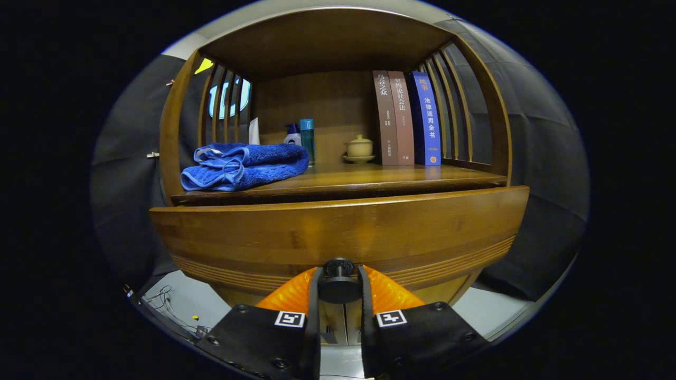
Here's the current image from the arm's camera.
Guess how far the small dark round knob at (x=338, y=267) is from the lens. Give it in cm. 14 centimetres
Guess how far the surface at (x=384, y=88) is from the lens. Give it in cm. 30 centimetres
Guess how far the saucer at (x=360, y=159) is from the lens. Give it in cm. 41 centimetres
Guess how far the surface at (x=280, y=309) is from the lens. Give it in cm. 8 centimetres
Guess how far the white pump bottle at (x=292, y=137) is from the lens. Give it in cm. 43 centimetres
